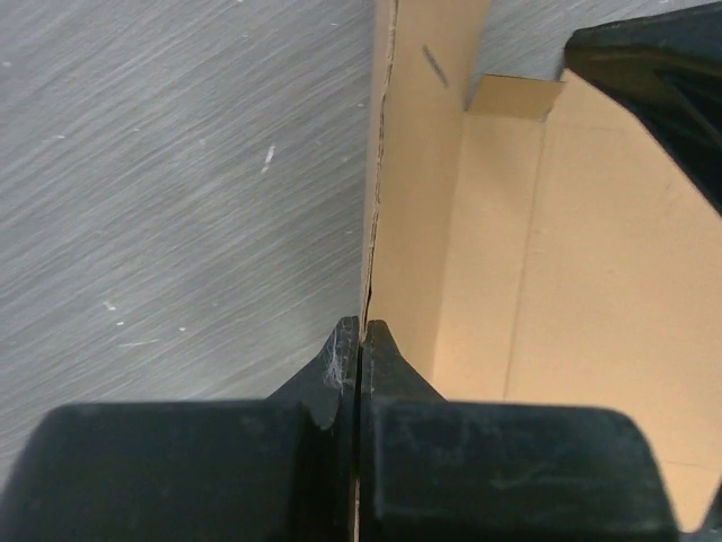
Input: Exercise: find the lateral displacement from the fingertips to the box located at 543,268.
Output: That's 5.6 inches to the right.
